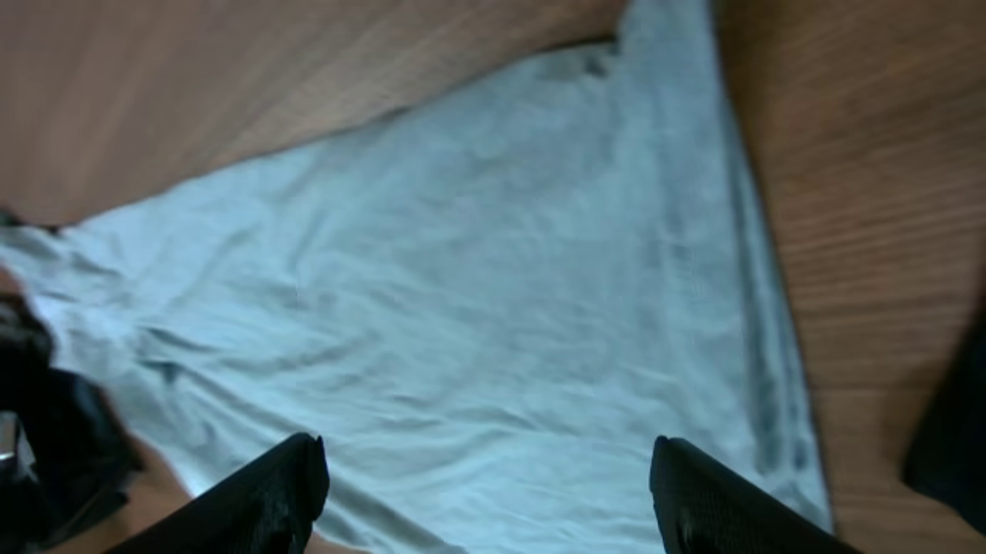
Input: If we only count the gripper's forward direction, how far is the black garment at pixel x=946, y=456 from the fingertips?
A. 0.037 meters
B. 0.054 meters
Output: A.
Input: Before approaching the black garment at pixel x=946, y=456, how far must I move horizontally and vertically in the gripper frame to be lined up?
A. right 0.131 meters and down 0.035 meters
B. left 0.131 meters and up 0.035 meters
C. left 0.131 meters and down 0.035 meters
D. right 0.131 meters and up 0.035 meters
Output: A.
